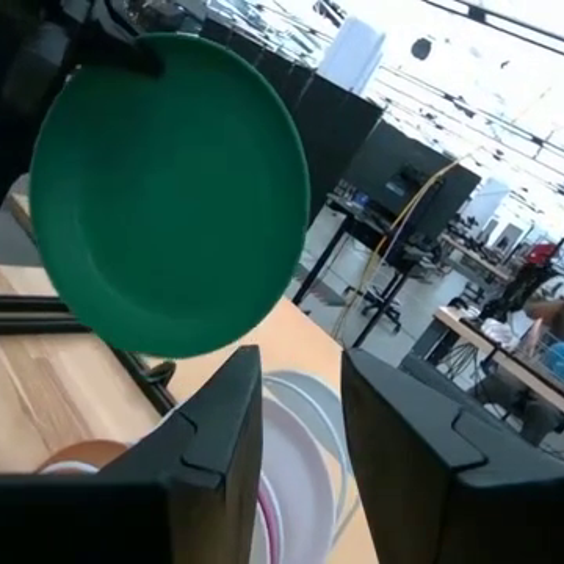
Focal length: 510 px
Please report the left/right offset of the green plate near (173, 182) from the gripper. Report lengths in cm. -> 8.2 centimetres left
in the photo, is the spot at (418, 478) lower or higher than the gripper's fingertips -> lower
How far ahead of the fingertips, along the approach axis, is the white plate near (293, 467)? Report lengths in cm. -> 32.2 centimetres
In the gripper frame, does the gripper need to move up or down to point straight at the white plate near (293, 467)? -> down
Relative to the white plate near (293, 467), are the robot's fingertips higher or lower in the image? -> higher
